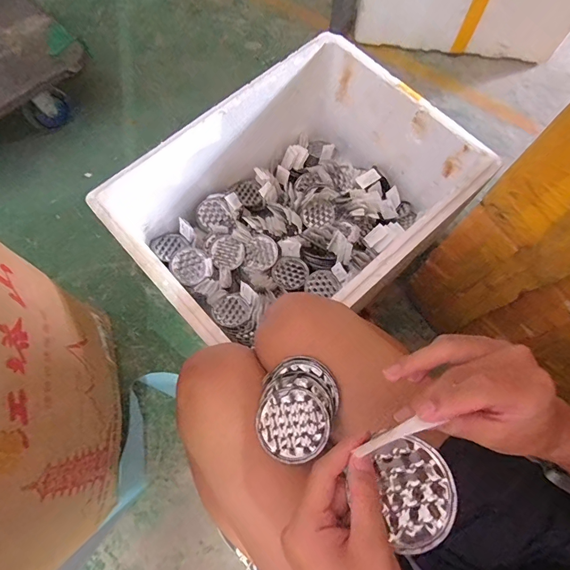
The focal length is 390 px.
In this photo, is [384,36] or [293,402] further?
[384,36]

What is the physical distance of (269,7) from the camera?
3.998 feet

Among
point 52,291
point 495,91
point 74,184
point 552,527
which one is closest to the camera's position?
point 552,527

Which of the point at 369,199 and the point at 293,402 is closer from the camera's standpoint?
the point at 293,402

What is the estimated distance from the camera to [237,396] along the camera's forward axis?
42.8 cm

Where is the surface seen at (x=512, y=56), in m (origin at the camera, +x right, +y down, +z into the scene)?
(0.660, -0.661, 1.118)

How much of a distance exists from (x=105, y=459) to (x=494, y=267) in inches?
27.64

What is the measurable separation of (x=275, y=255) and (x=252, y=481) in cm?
51.1

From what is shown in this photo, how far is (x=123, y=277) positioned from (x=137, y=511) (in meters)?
0.496

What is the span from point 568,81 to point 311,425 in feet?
4.162

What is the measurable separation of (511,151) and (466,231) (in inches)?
23.91

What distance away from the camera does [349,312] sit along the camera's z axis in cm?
49.3

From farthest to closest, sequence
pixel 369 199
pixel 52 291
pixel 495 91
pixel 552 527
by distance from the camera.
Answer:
pixel 495 91, pixel 369 199, pixel 52 291, pixel 552 527

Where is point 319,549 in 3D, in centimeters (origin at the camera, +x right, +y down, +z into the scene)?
(2.3, 17.7, 25.8)

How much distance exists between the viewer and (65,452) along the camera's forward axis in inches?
20.79

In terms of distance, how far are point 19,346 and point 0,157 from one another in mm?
806

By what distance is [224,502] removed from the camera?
42.1cm

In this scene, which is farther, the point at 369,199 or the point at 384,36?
the point at 384,36

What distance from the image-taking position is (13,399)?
43.6cm

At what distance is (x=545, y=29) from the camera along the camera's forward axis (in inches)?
41.07

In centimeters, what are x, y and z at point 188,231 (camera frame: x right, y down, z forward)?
(-20.4, -11.4, 81.7)

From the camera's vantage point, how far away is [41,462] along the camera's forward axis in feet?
1.553

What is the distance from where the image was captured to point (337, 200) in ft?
2.995
